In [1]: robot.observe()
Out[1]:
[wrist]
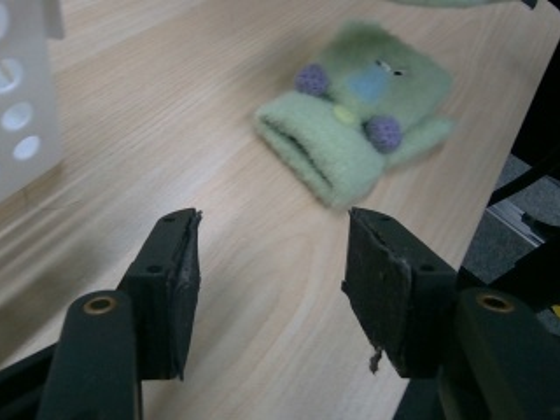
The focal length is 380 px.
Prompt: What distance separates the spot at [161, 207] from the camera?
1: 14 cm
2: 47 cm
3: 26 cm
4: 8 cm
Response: 1

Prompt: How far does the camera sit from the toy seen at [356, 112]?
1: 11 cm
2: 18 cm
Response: 2

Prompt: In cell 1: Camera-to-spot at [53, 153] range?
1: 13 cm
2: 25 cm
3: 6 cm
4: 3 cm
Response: 1

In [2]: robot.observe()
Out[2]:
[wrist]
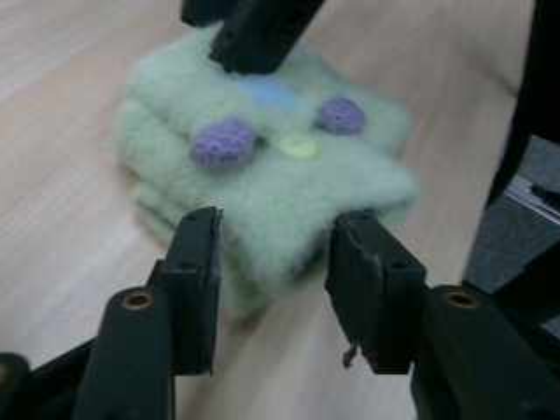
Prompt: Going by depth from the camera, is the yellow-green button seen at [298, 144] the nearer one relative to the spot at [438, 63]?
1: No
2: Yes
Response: 2

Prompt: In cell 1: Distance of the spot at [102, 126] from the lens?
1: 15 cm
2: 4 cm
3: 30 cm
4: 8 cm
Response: 1

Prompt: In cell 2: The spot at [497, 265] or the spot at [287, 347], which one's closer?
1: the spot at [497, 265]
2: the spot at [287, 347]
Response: 2

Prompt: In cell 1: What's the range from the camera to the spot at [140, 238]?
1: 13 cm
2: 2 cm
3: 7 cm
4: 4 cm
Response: 1

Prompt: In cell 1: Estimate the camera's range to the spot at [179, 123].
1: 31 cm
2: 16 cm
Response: 2

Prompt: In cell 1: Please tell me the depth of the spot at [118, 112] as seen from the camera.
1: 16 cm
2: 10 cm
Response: 1

